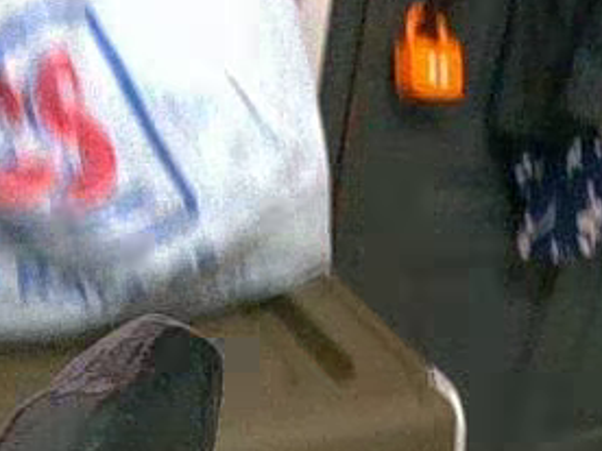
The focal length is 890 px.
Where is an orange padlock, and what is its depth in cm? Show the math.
Position in the image: (426, 53)
Edges: (429, 20), (429, 101)
Size in the image = 101 - 20 = 81 px
Actual size ~ 7.6 cm
Distance from the camera = focal length * actual size / size in the image = 890 * 7.6 / 81 = 83.5 cm
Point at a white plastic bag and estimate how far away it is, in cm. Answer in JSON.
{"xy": [29, 103], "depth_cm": 33.8}
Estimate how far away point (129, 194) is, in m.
0.366
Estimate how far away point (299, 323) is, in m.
0.438
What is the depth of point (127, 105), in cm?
36.7
